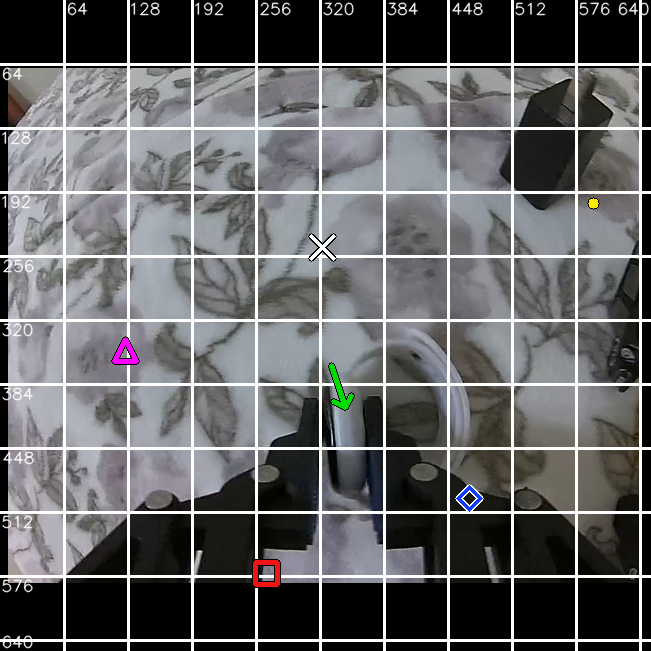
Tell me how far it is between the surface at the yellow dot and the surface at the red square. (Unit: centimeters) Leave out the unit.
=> 22.9
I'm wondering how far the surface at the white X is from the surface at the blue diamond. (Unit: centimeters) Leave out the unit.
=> 11.4
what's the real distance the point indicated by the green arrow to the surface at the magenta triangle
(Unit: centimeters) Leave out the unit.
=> 12.3
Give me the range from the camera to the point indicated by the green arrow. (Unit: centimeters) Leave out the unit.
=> 9.6
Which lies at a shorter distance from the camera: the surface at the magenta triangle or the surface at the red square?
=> surface at the red square
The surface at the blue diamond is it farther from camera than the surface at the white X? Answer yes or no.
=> no
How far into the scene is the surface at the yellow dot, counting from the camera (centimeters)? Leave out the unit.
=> 12.5
